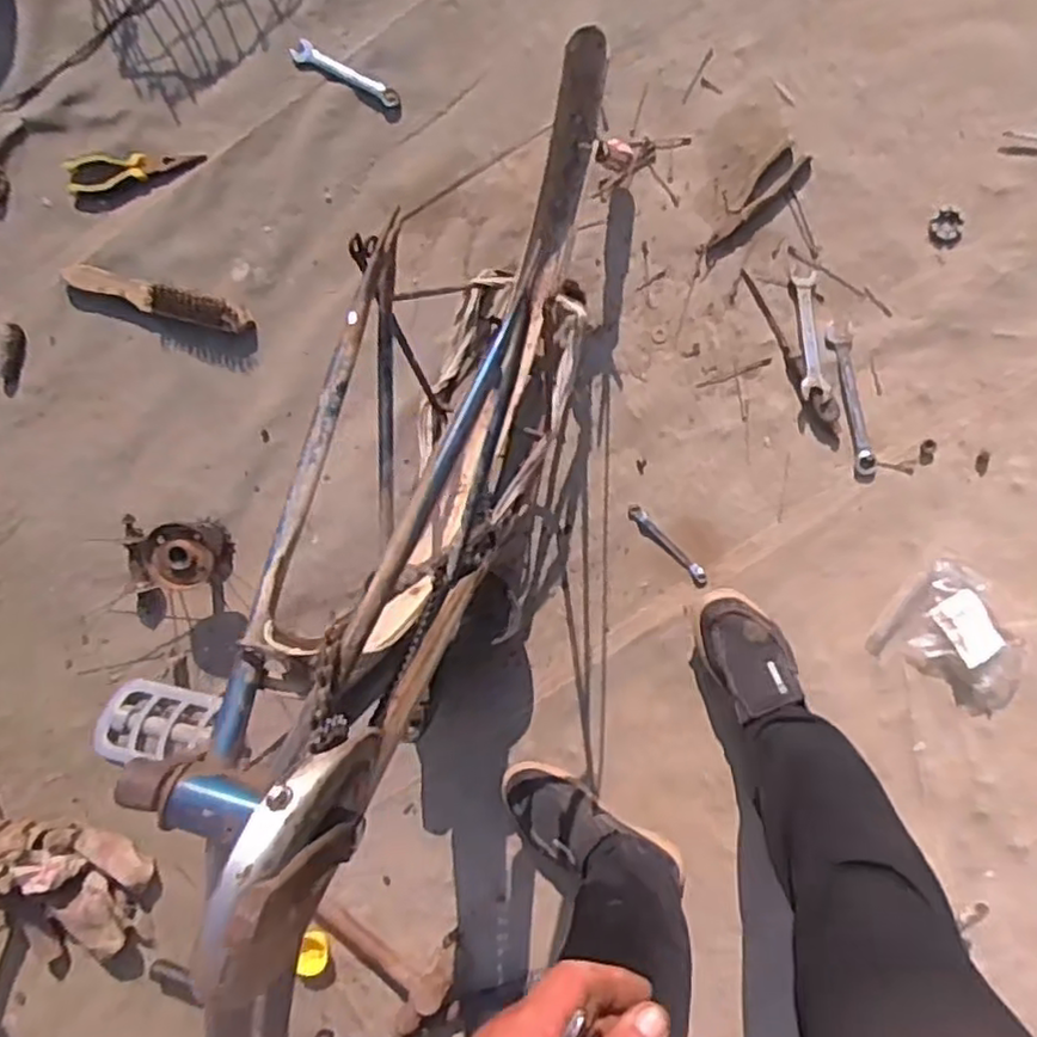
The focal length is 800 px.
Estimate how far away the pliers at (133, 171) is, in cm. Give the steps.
Opposite edges: (68, 179), (206, 156)
Actual span across the view ~ 17.9 cm
Span in the image = sqrt((206 - 68)**2 + (179 - 156)**2) = 140 px
Distance = focal length * actual span / span in the image = 800 * 17.9 / 140 = 102.3 cm
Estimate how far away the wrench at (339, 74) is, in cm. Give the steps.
Opposite edges: (291, 48), (399, 108)
Actual span across the view ~ 15.7 cm
Span in the image = sqrt((399 - 291)**2 + (108 - 48)**2) = 124 px
Distance = focal length * actual span / span in the image = 800 * 15.7 / 124 = 101.3 cm
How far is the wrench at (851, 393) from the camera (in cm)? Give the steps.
Opposite edges: (834, 324), (870, 480)
Actual span across the view ~ 20.9 cm
Span in the image = sqrt((870 - 834)**2 + (480 - 324)**2) = 160 px
Distance = focal length * actual span / span in the image = 800 * 20.9 / 160 = 104.5 cm
